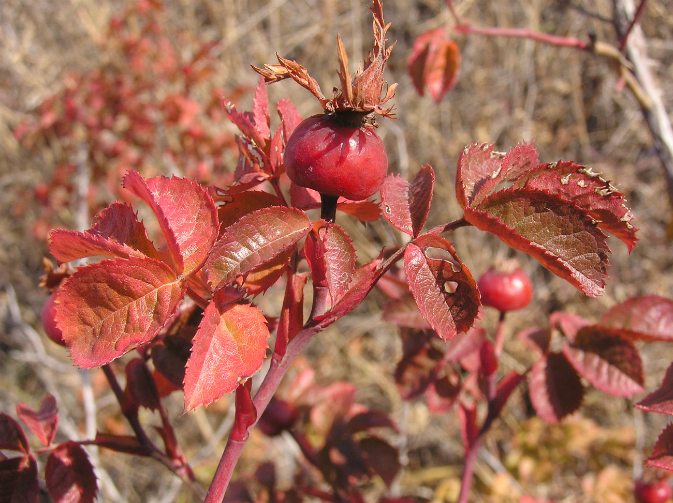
Q1. What's the distance from my viewpoint to the insect-damaged leaf located at column 547, row 234?
Options: 3.0 centimeters | 5.4 centimeters | 18.3 centimeters | 10.0 centimeters
A1. 10.0 centimeters

Q2. How far does the glossy red fruit located at column 336, row 158 lie from the point of view of this shot?
Options: 26.1 centimeters | 9.6 centimeters | 15.8 centimeters | 43.0 centimeters
A2. 9.6 centimeters

Q3. What's the distance to the spot at pixel column 580, row 257 from the camera position?
Options: 5.2 centimeters | 9.8 centimeters
A3. 9.8 centimeters

Q4. Estimate how far from the lens the spot at pixel column 326, row 160 is.
Options: 18.3 centimeters | 35.0 centimeters | 9.6 centimeters | 5.0 centimeters
A4. 9.6 centimeters

Q5. How far does the camera sit from the spot at pixel column 198, row 368?
Options: 9.5 centimeters | 2.7 centimeters | 5.1 centimeters
A5. 9.5 centimeters

